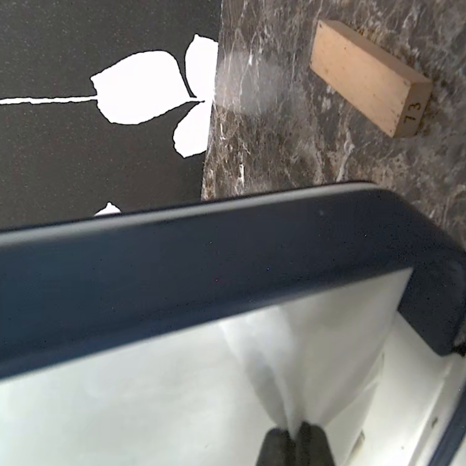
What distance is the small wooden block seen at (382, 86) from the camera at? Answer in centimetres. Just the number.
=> 18.2
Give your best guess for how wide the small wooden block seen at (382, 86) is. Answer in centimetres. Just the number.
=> 2.7
